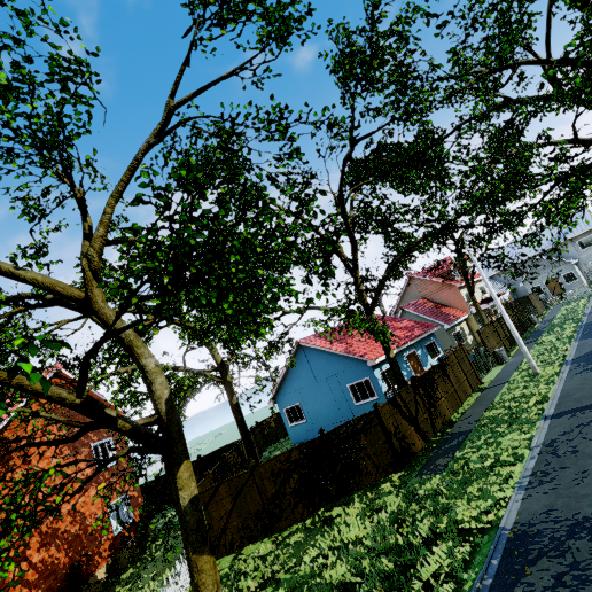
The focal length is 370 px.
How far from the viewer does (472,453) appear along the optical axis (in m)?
13.2

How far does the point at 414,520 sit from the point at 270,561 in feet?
16.0

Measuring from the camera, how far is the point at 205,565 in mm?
6877

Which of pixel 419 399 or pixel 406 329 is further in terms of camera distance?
pixel 406 329

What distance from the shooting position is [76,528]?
56.1 ft

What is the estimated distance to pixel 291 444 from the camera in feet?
97.6

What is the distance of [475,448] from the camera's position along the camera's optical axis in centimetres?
1349

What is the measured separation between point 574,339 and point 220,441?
58.2 meters

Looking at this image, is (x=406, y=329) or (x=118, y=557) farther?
(x=406, y=329)

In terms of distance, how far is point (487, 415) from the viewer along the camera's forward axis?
52.5ft

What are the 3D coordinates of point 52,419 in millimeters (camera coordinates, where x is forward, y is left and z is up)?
(7549, 4582, -2297)

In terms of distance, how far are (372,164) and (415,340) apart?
13.7 meters

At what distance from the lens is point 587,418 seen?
11729mm

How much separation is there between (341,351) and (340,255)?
320 inches

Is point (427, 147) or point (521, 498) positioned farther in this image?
point (427, 147)

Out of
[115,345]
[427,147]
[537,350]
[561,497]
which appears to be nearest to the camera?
[561,497]

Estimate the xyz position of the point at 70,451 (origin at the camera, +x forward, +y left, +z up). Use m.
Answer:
(18.46, 10.32, -7.09)

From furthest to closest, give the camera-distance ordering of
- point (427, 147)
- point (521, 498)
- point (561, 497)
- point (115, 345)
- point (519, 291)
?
point (519, 291) → point (115, 345) → point (427, 147) → point (521, 498) → point (561, 497)

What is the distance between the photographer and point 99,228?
318 inches

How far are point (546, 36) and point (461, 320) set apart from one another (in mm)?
23896

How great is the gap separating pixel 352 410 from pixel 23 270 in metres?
20.9

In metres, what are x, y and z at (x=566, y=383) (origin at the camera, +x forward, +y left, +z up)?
(15.67, -11.96, -3.83)

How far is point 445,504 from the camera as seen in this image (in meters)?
10.6
